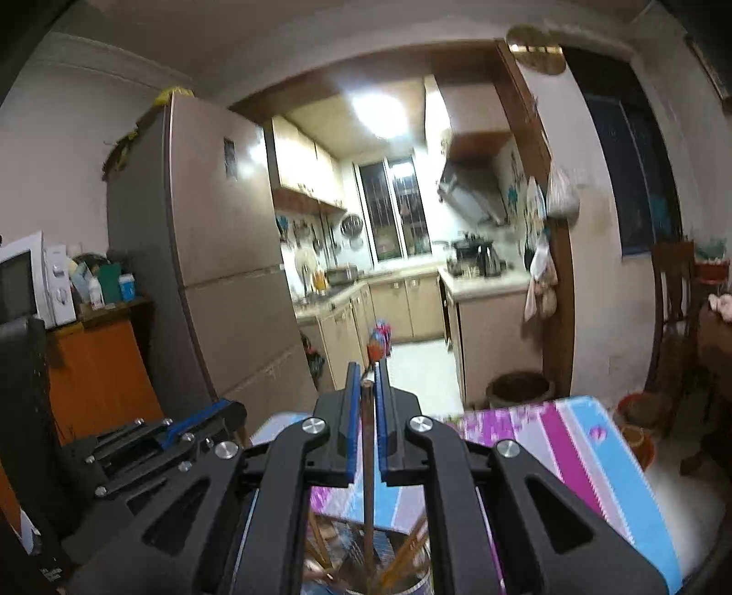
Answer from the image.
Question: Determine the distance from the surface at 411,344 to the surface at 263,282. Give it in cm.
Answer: 226.5

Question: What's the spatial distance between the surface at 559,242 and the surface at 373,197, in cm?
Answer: 265.6

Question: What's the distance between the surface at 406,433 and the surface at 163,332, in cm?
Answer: 99.3

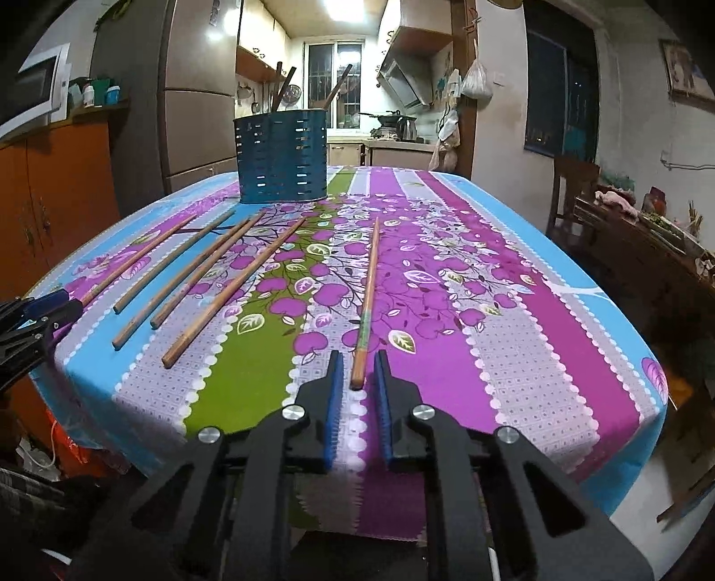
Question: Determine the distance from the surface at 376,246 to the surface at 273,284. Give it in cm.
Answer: 10.5

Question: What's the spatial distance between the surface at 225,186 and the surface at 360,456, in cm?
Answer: 64.7

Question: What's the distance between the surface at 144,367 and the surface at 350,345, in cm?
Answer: 12.7

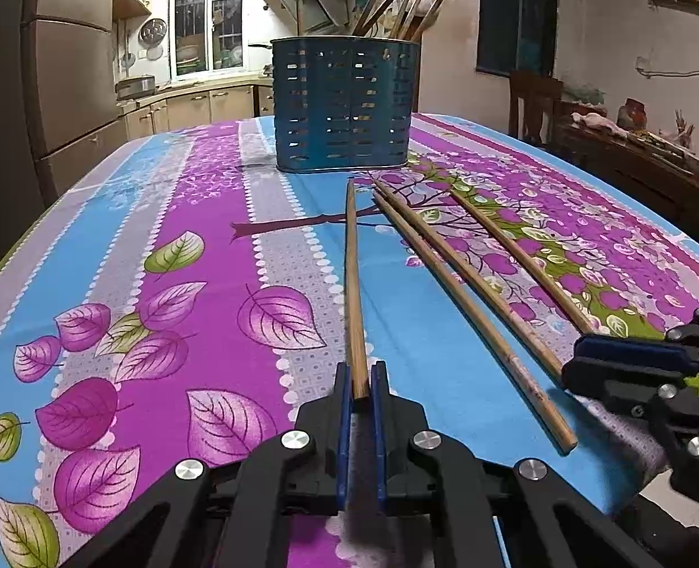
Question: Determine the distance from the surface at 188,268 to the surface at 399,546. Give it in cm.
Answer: 18.8

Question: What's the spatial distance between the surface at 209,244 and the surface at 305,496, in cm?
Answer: 19.4

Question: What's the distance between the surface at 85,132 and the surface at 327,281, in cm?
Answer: 100.5

